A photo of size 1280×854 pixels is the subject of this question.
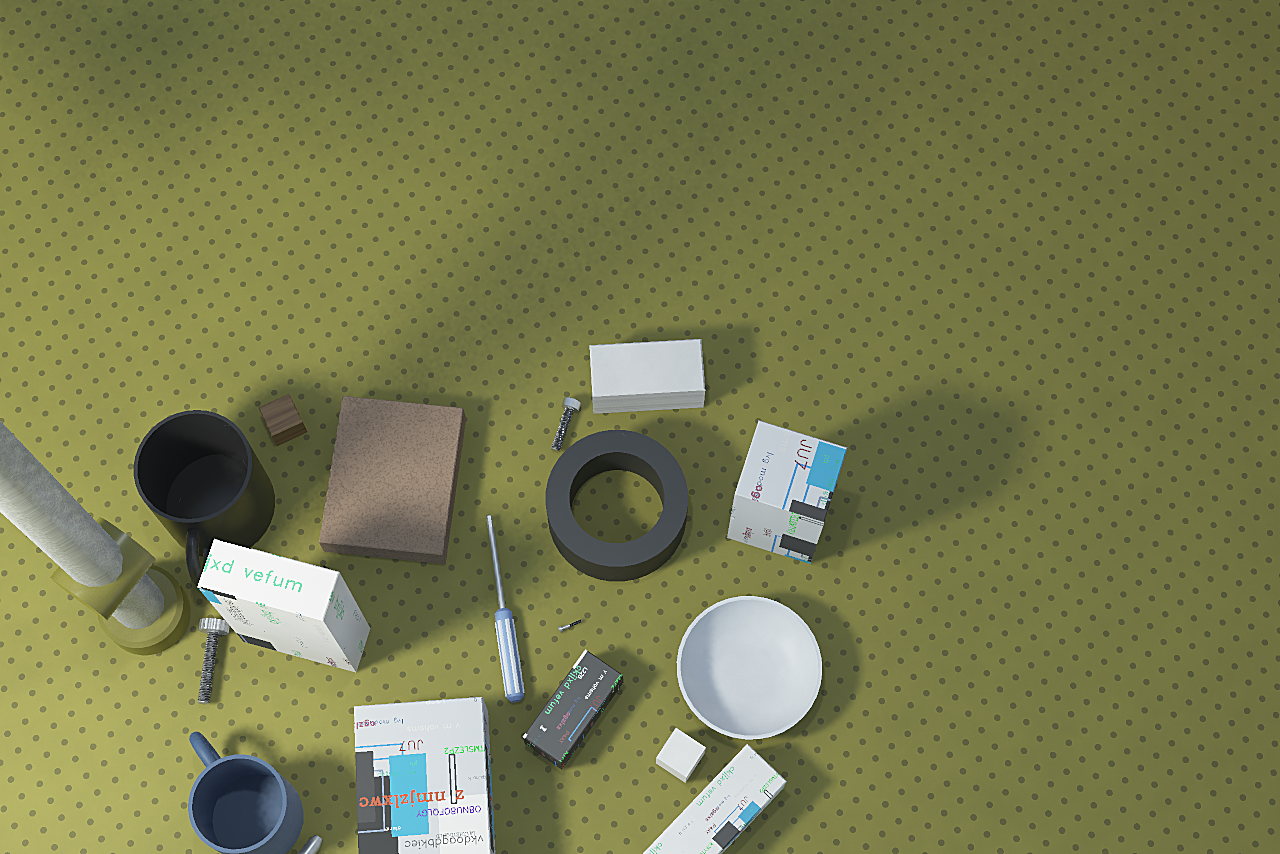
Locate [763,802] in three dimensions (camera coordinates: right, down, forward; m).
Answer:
(0.094, 0.287, 1.521)

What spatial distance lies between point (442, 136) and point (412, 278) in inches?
5.37

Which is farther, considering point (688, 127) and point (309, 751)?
point (688, 127)

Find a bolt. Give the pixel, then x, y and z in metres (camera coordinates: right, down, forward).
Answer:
(565, 420), at (-0.062, -0.005, 1.646)

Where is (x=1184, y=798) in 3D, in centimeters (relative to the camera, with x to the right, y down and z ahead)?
(42.7, 29.1, 155.9)

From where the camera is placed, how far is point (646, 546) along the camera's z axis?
1.57 m

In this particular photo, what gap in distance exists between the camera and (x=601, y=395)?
1618 millimetres

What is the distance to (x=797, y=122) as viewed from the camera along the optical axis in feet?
5.73

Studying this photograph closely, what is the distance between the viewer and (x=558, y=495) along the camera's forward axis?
1.59m

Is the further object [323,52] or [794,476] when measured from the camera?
[323,52]

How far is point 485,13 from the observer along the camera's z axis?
5.841 ft

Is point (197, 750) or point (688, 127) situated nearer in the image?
point (197, 750)

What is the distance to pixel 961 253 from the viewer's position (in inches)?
67.23

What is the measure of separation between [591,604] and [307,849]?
0.961 ft

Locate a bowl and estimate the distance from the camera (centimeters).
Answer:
(749,667), 158.7 centimeters

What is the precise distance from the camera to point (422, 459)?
1614 millimetres

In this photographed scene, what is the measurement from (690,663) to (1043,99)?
59.9 cm

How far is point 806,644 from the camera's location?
157.7cm

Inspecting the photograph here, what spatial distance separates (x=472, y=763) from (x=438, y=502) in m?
0.22
